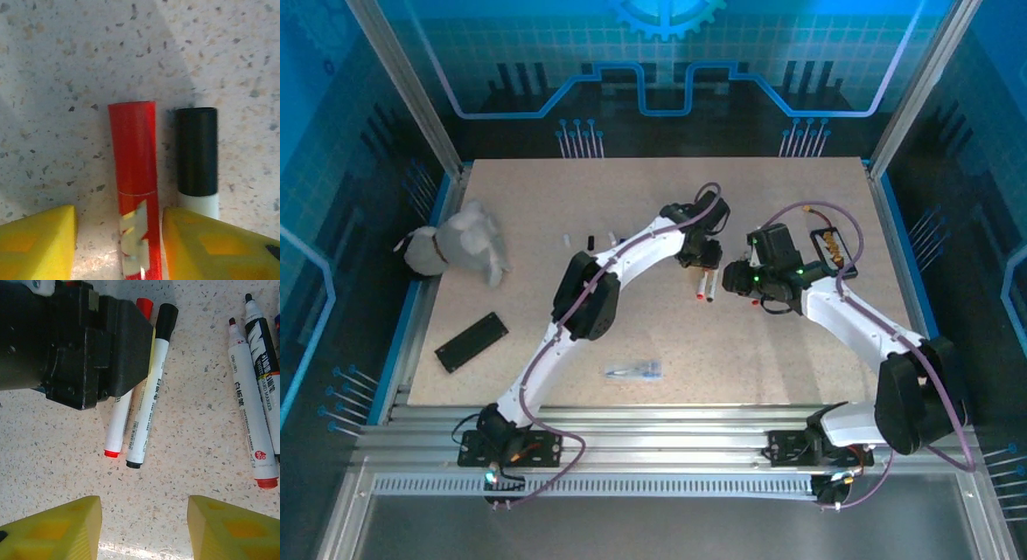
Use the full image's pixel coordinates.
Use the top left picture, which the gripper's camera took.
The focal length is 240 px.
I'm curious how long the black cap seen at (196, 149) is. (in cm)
Approximately 3.1 centimetres.
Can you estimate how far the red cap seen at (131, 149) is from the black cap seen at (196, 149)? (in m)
0.023 metres
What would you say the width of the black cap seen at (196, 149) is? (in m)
Roughly 0.014 metres.
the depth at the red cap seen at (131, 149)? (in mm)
Looks like 80 millimetres.
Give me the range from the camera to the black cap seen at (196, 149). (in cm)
About 8.5 centimetres from the camera.
